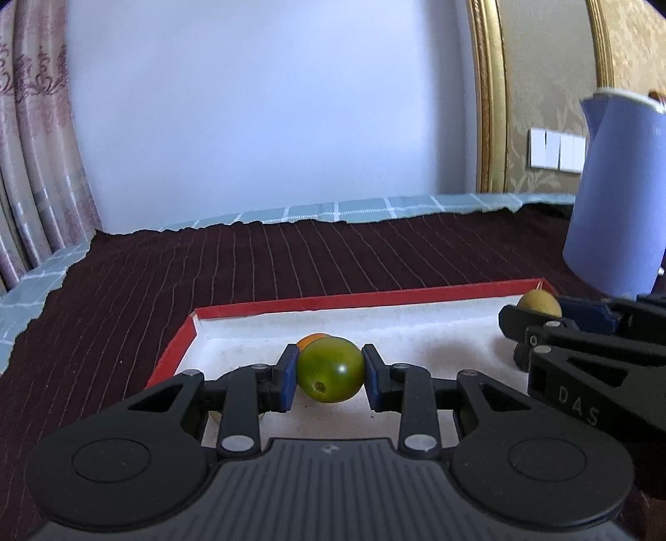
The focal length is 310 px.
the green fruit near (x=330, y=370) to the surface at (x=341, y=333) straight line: 5 inches
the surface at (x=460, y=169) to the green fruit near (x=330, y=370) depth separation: 23 inches
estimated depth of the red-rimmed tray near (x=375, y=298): 10 inches
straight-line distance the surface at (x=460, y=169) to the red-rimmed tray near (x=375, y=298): 25 inches
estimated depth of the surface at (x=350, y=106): 26 inches
